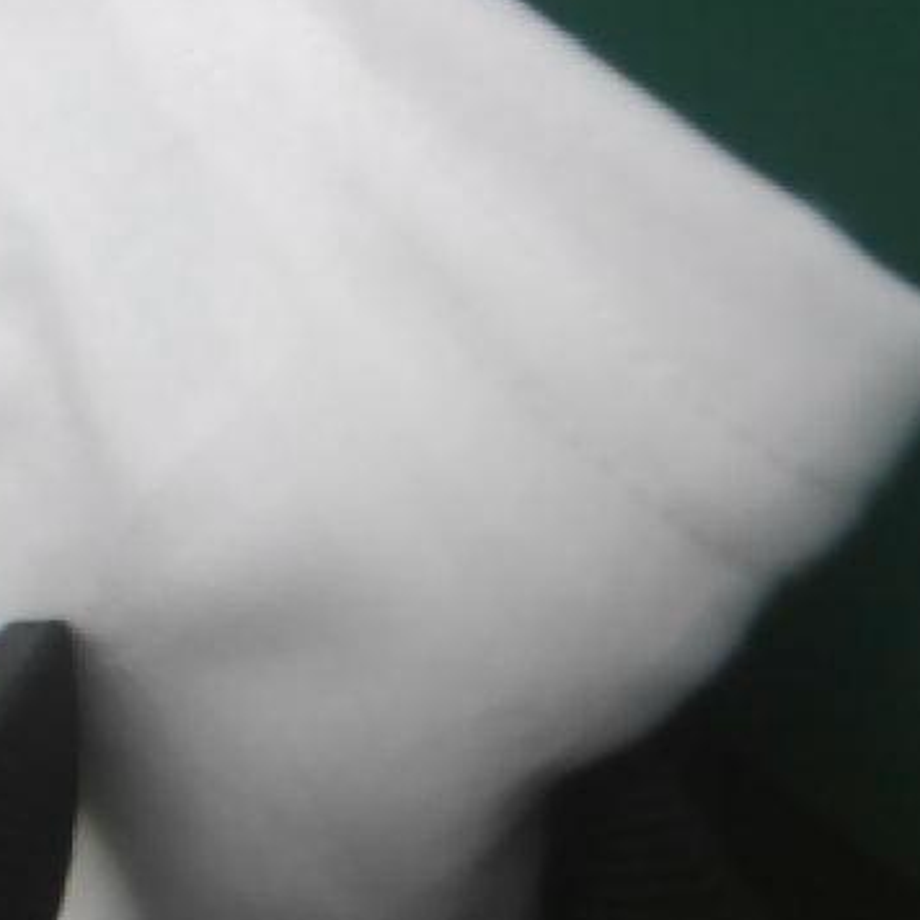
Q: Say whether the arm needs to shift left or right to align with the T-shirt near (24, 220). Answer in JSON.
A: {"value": "left"}
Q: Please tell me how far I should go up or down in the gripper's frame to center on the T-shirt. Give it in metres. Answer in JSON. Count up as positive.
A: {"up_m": 0.043}
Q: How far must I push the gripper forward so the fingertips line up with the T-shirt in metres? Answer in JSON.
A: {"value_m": 0.022}
